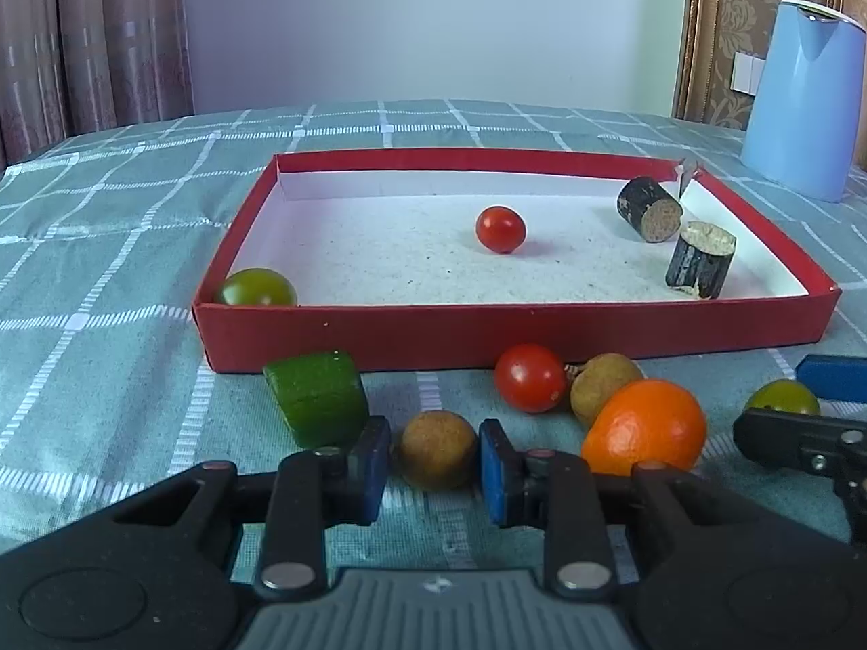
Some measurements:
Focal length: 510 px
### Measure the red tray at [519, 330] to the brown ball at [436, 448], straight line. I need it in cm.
6.5 cm

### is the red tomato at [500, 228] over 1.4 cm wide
Yep

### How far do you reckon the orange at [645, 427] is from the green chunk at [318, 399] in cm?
9.9 cm

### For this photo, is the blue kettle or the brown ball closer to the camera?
The brown ball

